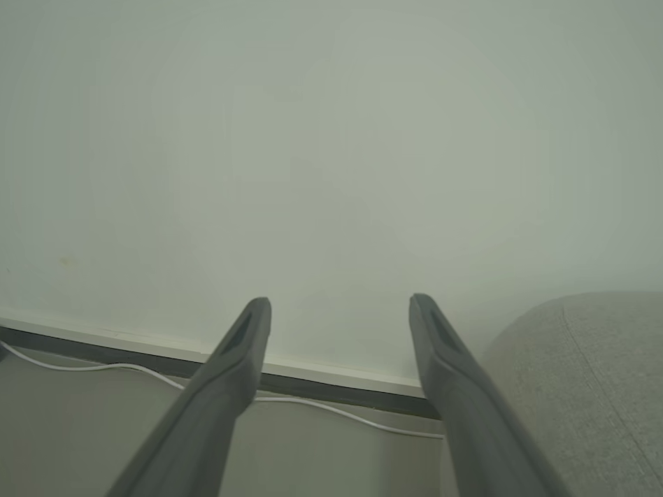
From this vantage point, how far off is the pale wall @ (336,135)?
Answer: About 37.3cm
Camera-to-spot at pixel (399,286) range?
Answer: About 44.4cm
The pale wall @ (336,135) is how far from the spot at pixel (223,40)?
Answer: About 14.1cm
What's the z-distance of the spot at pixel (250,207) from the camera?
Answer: About 42.7cm
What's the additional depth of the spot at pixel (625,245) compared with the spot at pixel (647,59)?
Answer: About 7.4cm
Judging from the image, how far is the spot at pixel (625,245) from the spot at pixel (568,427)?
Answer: About 29.2cm
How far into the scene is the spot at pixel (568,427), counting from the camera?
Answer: About 18.1cm
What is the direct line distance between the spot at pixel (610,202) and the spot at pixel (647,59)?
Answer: About 13.2cm
